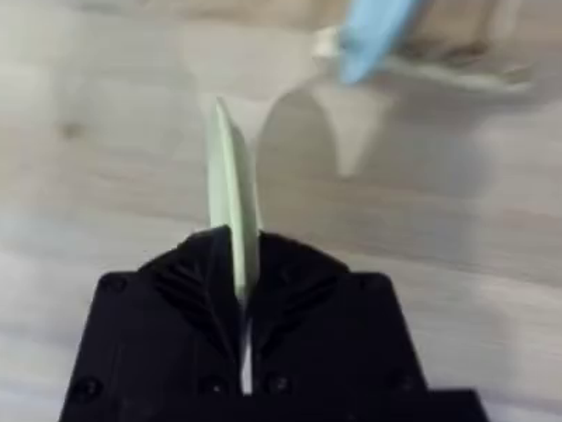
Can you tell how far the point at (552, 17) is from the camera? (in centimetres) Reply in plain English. Seen from the camera, the point at (552, 17) lies at a depth of 31.8 centimetres.
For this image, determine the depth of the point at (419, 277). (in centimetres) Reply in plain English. From the lens, the point at (419, 277) is about 35.8 centimetres away.
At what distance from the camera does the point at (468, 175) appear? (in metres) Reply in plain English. In this image, the depth of the point at (468, 175) is roughly 0.342 metres.
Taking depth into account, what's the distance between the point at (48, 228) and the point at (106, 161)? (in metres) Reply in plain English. Going straight from the point at (48, 228) to the point at (106, 161) covers 0.070 metres.
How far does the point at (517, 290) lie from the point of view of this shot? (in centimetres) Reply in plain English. The z-distance from the camera to the point at (517, 290) is 35.4 centimetres.
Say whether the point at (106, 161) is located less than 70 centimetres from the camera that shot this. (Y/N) Y.
